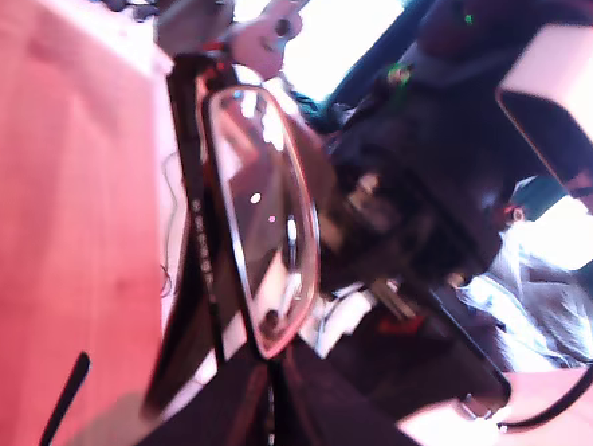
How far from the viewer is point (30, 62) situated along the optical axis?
450 mm

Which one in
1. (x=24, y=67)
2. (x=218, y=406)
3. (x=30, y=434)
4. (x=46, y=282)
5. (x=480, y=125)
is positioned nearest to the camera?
(x=218, y=406)

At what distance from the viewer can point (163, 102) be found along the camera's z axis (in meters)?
0.57

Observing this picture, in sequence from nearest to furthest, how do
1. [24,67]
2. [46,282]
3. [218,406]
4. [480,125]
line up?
1. [218,406]
2. [480,125]
3. [46,282]
4. [24,67]

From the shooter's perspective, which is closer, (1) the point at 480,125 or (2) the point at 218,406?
(2) the point at 218,406

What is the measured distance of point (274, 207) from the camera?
115 mm

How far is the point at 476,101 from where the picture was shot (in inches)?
8.32

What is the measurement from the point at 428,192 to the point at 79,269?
8.93 inches

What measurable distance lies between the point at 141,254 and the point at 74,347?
101 millimetres

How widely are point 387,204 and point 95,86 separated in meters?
0.36

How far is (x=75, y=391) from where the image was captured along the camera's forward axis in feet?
0.98

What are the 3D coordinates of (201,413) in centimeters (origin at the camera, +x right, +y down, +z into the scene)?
(-1.5, 2.9, 9.4)

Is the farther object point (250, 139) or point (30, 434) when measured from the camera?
point (30, 434)

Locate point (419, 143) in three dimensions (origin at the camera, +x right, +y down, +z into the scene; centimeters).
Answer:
(4.2, -2.7, 21.0)

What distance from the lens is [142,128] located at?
0.51 m

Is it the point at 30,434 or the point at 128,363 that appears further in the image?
the point at 128,363

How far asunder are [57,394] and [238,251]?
22.4 centimetres

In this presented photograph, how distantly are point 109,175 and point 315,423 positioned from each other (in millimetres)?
373

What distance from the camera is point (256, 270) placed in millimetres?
109

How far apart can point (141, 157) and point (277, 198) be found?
38.7 centimetres

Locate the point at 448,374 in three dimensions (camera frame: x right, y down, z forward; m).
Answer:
(0.052, 0.052, 0.215)

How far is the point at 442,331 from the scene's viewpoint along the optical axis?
0.704 ft

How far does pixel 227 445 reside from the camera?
0.280 ft
